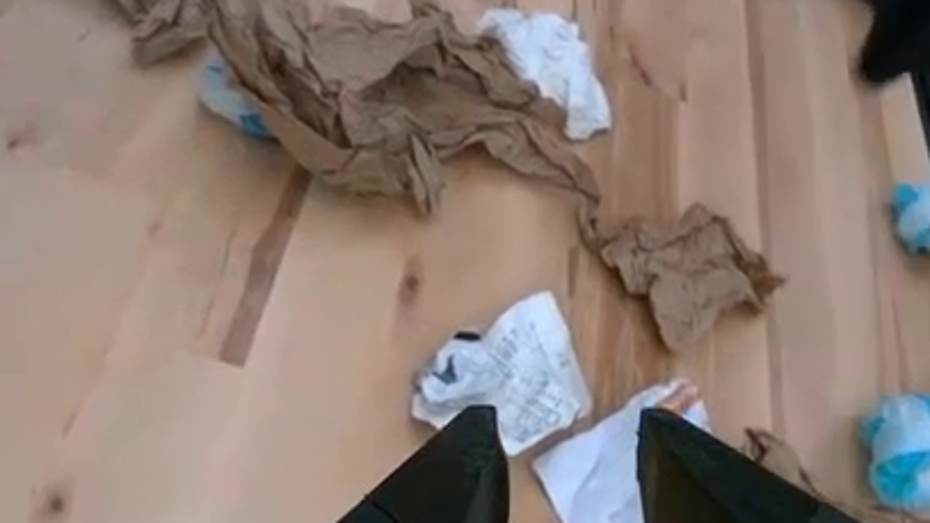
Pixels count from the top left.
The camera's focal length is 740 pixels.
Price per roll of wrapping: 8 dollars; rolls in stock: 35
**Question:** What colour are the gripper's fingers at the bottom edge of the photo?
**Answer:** The gripper's fingers are black.

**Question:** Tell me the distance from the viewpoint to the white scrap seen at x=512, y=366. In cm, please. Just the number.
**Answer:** 28.4

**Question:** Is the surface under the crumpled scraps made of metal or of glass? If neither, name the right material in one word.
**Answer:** Wood

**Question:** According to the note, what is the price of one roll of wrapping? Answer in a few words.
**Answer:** 8 dollars per roll

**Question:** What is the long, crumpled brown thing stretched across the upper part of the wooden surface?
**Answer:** It is a crumpled piece of brown paper.

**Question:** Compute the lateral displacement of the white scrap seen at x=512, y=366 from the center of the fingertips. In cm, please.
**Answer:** left by 0.8

